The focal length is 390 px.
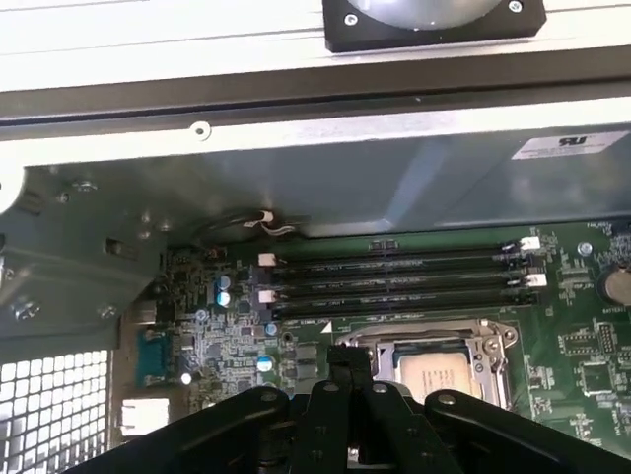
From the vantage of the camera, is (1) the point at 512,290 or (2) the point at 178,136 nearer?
(2) the point at 178,136

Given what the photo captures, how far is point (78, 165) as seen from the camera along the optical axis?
3.58 inches

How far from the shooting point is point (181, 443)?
3.37 inches

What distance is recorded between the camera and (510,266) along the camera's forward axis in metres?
0.22

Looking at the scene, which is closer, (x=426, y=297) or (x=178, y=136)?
(x=178, y=136)

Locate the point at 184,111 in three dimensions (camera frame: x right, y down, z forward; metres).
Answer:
(-0.030, -0.030, 0.088)

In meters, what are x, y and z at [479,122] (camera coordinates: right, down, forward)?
(0.036, -0.027, 0.087)

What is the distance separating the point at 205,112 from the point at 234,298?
156 mm

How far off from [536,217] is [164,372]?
0.754ft

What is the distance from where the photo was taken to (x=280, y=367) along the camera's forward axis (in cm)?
22.1

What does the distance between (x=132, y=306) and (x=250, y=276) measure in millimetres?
66

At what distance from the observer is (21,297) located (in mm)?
115

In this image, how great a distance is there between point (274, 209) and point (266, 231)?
3.2 centimetres

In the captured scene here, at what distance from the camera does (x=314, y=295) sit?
0.741 feet

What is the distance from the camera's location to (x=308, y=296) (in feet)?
0.74

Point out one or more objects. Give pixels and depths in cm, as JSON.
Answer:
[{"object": "case wall", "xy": [394, 178], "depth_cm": 15.4}]

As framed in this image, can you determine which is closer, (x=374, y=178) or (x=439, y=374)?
(x=374, y=178)

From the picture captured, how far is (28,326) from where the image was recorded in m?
0.12
